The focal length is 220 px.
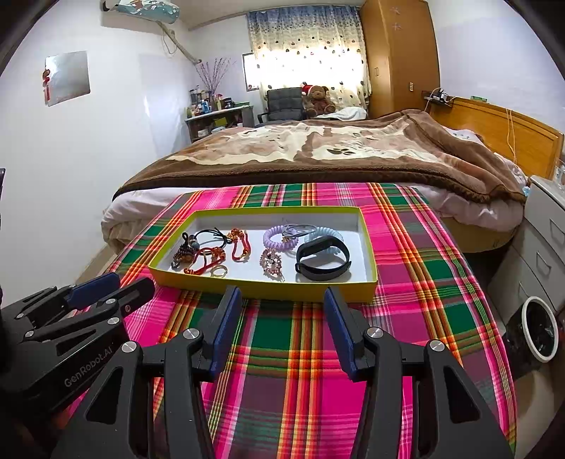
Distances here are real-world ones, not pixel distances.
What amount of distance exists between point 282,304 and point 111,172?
1.72 m

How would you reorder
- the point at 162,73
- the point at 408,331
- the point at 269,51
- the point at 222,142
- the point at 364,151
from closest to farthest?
the point at 408,331, the point at 364,151, the point at 222,142, the point at 162,73, the point at 269,51

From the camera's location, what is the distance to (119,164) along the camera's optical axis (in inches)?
50.57

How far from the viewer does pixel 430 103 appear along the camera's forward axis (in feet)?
4.35

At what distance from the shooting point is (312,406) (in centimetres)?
13.5

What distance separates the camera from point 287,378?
15.9cm

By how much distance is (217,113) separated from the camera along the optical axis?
2.15 m

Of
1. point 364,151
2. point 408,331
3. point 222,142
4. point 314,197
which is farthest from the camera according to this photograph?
point 222,142

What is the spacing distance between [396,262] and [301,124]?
1.61 meters

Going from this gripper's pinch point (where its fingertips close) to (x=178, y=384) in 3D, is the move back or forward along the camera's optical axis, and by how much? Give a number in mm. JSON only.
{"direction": "back", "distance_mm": 80}

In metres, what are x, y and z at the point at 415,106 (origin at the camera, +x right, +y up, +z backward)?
(1.225, 1.188, -1.432)

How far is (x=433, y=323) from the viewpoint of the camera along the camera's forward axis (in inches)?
6.81

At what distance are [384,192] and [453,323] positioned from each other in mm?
300

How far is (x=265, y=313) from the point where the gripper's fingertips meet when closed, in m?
0.10

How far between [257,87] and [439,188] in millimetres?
2547

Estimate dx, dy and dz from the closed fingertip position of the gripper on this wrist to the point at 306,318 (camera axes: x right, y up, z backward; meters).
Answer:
(0.025, -0.046, -0.079)

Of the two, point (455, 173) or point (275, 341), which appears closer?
point (275, 341)

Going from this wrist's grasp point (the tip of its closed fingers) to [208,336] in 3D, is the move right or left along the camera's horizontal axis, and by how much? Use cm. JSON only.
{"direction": "left", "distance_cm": 2.9}

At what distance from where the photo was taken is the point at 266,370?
167 millimetres

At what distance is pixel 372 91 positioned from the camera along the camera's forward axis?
75.91 inches

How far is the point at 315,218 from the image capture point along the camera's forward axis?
32.7 centimetres

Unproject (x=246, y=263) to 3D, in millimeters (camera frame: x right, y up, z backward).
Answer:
(-45, -35, -281)

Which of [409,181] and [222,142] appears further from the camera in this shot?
[222,142]

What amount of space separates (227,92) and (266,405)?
2.97 meters

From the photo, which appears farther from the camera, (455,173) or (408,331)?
(455,173)

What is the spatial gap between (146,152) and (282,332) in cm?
202.8

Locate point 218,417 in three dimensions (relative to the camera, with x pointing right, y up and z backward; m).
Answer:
(-0.053, -0.150, -0.130)
